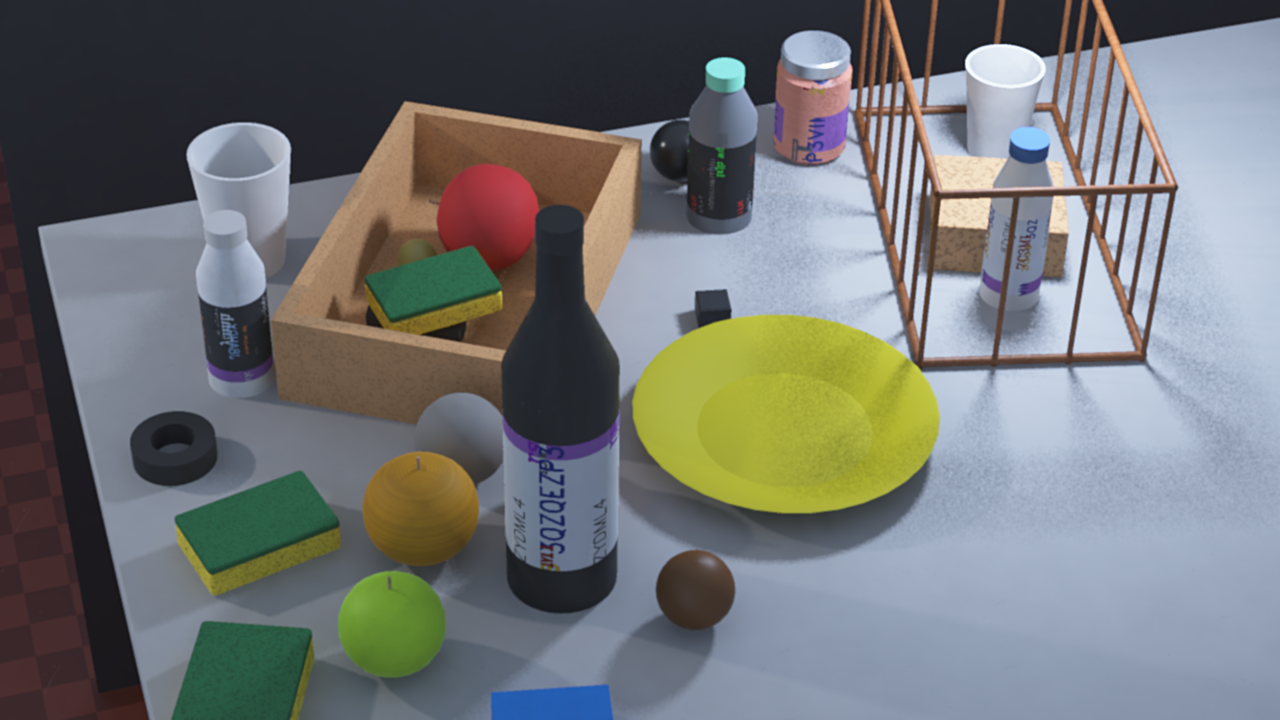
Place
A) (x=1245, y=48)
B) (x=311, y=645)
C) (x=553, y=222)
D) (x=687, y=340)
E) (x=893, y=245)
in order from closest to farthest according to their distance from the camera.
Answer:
(x=553, y=222) → (x=311, y=645) → (x=687, y=340) → (x=893, y=245) → (x=1245, y=48)

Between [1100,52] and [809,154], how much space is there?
33.4cm

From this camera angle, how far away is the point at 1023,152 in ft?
6.084

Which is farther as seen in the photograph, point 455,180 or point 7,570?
point 7,570

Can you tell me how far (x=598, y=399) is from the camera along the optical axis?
5.129 feet

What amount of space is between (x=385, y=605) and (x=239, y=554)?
141 mm

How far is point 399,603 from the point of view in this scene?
158.7cm

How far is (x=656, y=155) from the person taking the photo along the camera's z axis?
2.042 m

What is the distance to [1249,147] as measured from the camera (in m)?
2.119

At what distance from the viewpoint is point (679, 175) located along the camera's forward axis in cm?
204.3

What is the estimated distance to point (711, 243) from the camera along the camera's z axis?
200.0cm

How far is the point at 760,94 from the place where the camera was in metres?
2.600

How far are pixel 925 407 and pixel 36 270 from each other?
103.8 cm

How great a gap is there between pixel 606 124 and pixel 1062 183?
68.6 cm

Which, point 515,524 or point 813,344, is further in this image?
point 813,344

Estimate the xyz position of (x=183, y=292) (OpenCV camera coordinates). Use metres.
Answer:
(-0.358, -0.053, 1.939)

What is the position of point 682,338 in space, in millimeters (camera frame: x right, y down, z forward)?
(32, -16, 1867)

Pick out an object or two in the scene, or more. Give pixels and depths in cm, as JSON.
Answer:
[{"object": "jar", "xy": [812, 97], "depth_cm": 204.0}, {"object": "block", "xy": [712, 306], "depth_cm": 190.4}]
